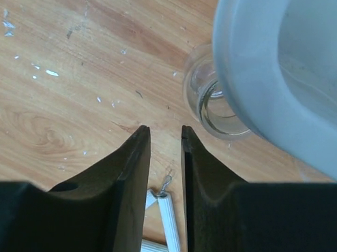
If I'm looking through this camera, how far away is the grey bin at (299, 69)?
approx. 21.0 cm

How far is the grey bin at (299, 69) laterally from where the fingertips are?
9.4 cm to the right

